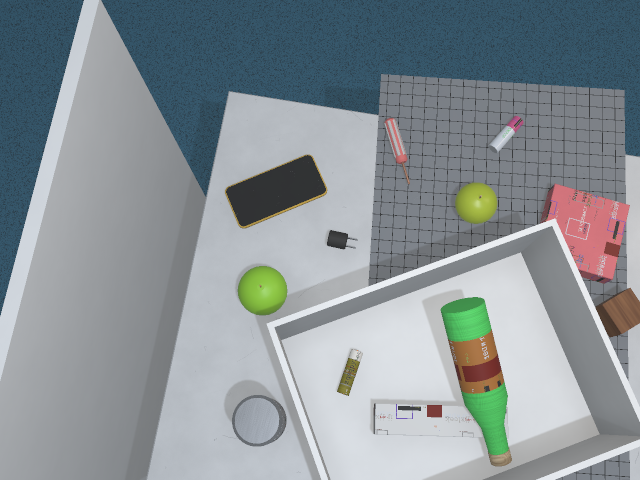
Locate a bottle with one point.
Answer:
(479, 371)

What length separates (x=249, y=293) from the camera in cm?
111.4

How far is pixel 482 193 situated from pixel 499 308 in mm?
173

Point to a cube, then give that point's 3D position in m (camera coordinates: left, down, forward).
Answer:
(619,312), at (-0.427, 0.103, 1.117)

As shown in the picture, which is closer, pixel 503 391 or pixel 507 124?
pixel 503 391

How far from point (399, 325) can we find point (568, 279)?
25.7cm

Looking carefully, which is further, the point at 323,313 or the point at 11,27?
the point at 11,27

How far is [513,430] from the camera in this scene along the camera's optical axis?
112.6 cm

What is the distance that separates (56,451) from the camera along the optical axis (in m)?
1.173

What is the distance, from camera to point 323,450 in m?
1.121

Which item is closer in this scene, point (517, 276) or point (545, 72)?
point (517, 276)

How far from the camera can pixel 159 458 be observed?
3.690ft

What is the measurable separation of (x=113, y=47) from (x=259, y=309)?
1.416 ft

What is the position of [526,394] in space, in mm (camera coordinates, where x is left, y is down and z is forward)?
(-300, 224, 1137)

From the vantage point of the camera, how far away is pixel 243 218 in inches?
47.05

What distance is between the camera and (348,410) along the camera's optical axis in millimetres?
1134

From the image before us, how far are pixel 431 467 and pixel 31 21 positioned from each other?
5.402ft

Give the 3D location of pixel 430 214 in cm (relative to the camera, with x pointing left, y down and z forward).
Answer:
(-17.0, -3.9, 120.2)

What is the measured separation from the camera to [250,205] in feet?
3.936
